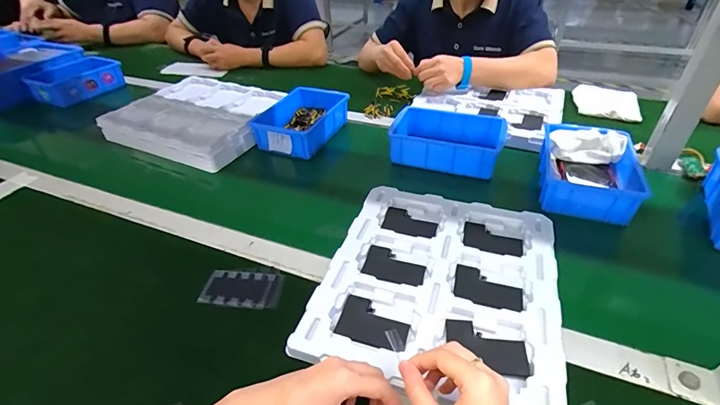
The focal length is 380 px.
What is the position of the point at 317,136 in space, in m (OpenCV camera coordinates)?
(-0.081, -0.125, 0.714)

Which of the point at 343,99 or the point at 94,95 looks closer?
the point at 343,99

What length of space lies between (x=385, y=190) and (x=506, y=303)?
258 millimetres

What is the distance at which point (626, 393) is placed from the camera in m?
0.360

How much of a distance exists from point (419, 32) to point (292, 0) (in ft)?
1.498

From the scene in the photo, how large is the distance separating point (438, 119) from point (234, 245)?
0.444m

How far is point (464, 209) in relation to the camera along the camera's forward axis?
0.573m

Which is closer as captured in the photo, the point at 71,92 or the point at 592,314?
the point at 592,314

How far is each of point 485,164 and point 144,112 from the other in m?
0.802

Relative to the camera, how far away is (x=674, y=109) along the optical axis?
2.005ft

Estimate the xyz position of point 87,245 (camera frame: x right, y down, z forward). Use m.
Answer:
(-0.431, 0.068, 0.596)

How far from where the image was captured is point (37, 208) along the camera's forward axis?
0.674 m

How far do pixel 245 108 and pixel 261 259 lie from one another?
0.492 meters

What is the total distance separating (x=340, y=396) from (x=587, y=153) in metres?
0.570

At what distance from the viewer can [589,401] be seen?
0.355m

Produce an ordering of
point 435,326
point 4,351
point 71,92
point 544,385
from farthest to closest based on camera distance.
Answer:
1. point 71,92
2. point 4,351
3. point 435,326
4. point 544,385

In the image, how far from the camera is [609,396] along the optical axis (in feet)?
1.177

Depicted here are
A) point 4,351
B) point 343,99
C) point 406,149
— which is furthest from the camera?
point 343,99

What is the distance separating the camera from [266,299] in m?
0.467

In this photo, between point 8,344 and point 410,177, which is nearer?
point 8,344

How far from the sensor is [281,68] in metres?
1.181

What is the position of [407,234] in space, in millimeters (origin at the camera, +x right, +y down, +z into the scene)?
(68, 46, 539)

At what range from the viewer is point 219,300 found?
474mm
